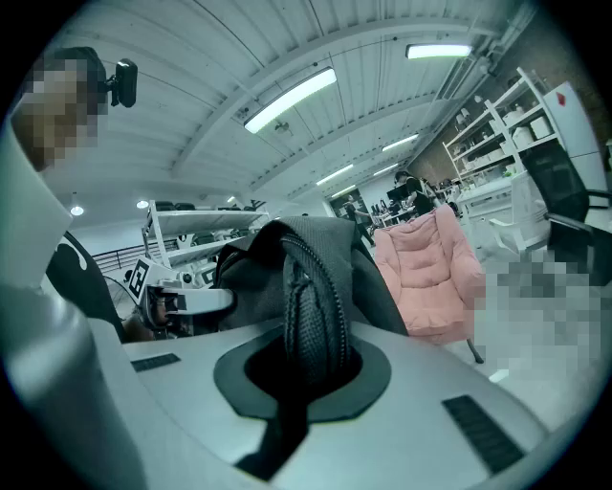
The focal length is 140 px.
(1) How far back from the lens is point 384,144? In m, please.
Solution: 3.861 meters.
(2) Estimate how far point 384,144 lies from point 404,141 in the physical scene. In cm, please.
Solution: 77.4 centimeters.
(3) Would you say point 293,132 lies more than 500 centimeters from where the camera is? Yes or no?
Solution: No.
